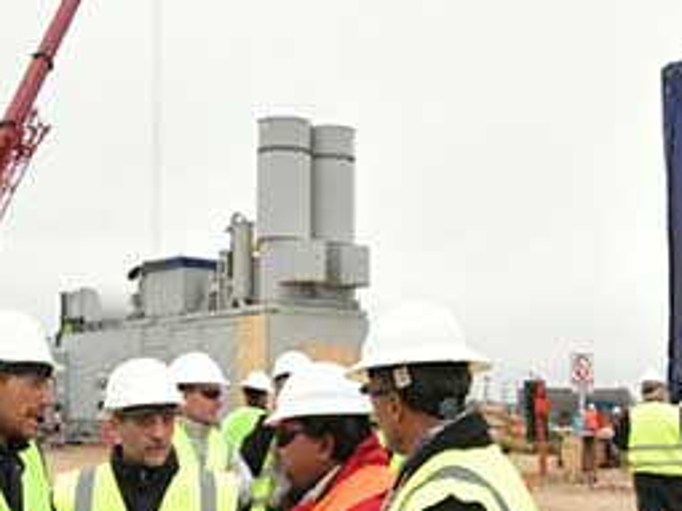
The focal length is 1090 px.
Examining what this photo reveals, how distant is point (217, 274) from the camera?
2537cm

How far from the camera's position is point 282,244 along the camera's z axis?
70.3 feet

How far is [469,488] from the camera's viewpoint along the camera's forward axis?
1976mm

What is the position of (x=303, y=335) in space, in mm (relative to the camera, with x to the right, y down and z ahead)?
(-726, 1609, 21624)

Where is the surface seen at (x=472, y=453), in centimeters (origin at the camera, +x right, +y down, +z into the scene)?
(25, 38, 209)

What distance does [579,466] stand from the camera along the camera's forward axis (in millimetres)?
21873

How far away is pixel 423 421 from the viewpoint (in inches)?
90.4

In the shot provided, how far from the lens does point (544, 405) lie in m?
22.6

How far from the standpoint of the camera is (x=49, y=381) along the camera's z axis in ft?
10.3

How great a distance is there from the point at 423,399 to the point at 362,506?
34 cm

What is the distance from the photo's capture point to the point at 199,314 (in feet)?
80.1

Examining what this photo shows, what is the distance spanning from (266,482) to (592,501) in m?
11.9

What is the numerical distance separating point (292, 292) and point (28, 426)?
18642 millimetres

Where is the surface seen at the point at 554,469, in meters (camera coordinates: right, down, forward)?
(4.64, 4.65, 23.32)

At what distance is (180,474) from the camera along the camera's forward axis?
3.28 m

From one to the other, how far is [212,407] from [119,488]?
2432 millimetres
